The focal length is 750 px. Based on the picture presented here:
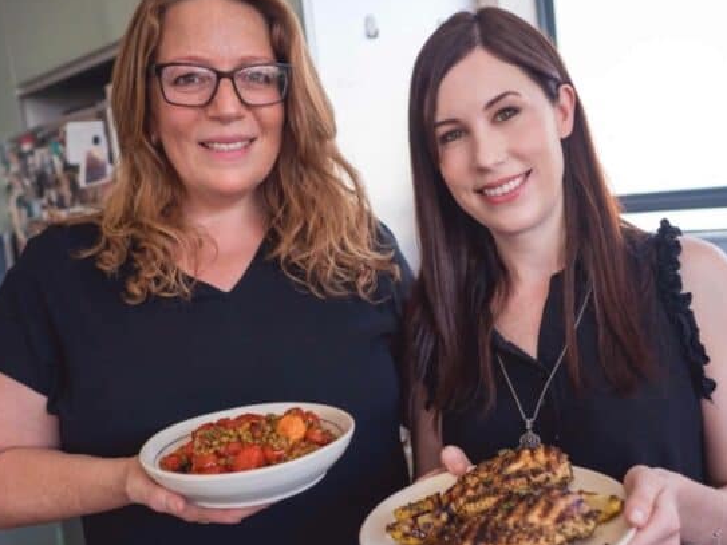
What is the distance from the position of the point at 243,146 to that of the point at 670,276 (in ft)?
2.13

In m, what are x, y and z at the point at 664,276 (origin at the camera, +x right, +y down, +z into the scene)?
(0.43, 0.01, 1.06)

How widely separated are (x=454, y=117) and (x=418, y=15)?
3.97 ft

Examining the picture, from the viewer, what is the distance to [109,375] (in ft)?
3.53

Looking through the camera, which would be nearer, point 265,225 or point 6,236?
point 265,225

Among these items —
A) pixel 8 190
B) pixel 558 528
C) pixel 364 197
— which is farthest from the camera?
pixel 8 190

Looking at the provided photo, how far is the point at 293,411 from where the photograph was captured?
94 centimetres

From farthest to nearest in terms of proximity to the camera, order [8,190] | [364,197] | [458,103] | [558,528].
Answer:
[8,190] → [364,197] → [458,103] → [558,528]

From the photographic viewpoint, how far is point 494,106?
1072 mm

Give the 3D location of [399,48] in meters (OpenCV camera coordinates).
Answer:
(0.10, -0.62, 2.11)

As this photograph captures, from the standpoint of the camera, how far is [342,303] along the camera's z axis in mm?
1169

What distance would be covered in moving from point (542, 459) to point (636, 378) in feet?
0.75

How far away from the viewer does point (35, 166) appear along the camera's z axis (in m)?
2.57

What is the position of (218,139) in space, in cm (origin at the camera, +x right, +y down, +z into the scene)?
(-21, -20, 112)

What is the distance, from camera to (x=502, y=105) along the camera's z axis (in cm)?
107

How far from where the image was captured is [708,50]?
7.49ft

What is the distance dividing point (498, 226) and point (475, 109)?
0.17 meters

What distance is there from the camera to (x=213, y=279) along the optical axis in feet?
3.78

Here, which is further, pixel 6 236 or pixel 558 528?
pixel 6 236

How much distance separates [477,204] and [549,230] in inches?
5.6

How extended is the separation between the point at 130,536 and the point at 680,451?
2.62 ft

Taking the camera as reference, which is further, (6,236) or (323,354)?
(6,236)

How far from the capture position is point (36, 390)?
1.08 metres
